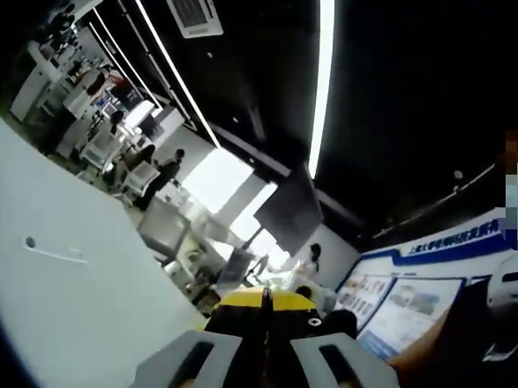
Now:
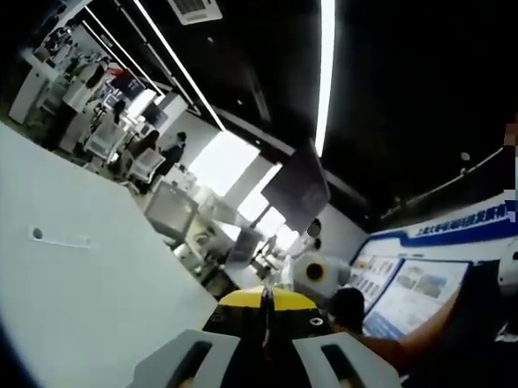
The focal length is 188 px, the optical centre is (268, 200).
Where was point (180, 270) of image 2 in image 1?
[171, 287]
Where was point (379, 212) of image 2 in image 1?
[371, 232]
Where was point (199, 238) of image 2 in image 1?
[191, 255]
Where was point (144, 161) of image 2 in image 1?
[138, 174]
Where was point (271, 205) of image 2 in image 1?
[263, 226]
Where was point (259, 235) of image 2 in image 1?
[250, 255]
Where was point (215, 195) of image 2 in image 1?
[208, 212]
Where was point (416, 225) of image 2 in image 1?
[408, 243]
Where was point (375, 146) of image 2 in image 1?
[368, 167]
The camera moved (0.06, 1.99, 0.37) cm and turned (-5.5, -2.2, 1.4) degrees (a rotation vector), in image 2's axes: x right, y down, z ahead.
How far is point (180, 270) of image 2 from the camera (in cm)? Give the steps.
In image 1: (171, 287)
Lens distortion: too large to triangulate
Depth ≈ 75.6 cm
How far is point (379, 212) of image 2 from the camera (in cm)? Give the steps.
In image 1: (371, 232)
Lens distortion: too large to triangulate
Depth ≈ 335.9 cm
